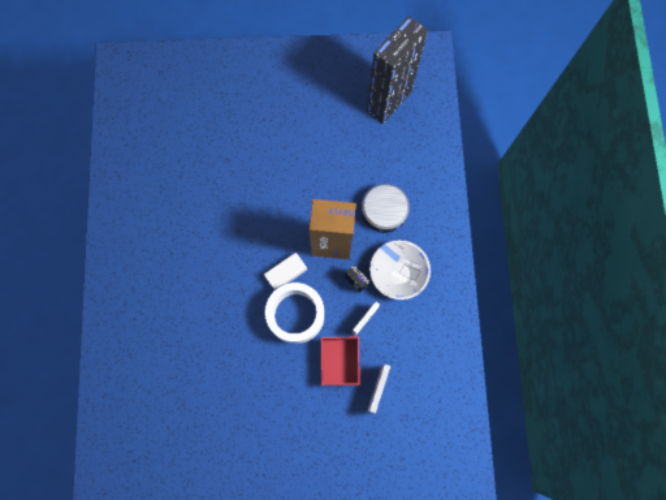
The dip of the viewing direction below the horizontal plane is 76 deg.
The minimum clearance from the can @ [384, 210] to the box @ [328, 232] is 3.1 centimeters.
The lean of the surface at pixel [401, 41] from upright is 90 deg.
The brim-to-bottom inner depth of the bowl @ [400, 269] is 3.0 centimeters.
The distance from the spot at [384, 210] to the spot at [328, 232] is 19.0 centimeters.
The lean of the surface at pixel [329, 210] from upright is 90 deg.
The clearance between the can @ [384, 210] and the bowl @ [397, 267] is 2.4 centimeters.
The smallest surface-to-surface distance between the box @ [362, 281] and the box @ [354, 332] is 3.3 centimeters.
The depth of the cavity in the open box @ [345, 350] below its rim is 3.4 centimeters.
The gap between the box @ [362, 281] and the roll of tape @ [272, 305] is 6.0 centimeters.
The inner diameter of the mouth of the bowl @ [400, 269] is 9.9 centimeters.
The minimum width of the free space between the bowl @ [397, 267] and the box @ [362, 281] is 0.7 centimeters.
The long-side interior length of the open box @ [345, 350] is 7.5 centimeters.
